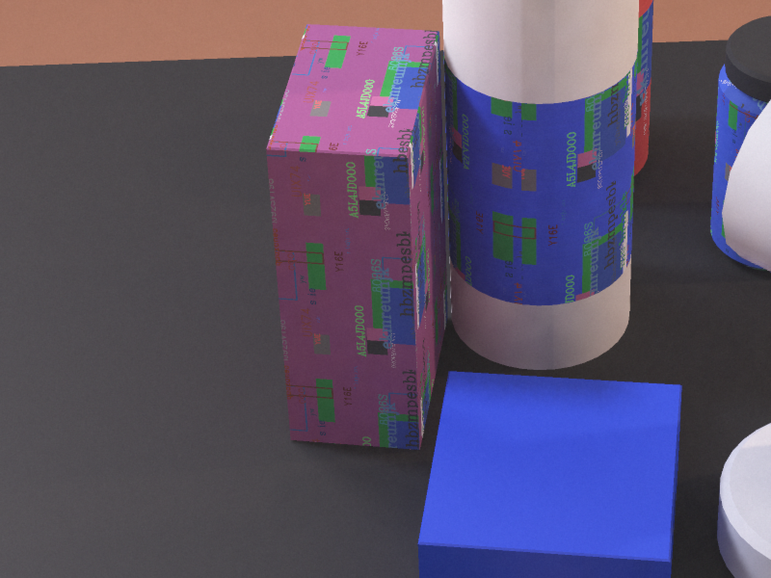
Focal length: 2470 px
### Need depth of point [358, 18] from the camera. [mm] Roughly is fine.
2792 mm

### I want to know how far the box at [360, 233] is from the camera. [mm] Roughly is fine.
1072 mm

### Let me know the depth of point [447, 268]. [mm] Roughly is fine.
1253 mm

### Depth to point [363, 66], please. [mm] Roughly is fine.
1096 mm

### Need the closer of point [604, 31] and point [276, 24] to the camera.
Point [604, 31]

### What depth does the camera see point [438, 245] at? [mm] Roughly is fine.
1164 mm

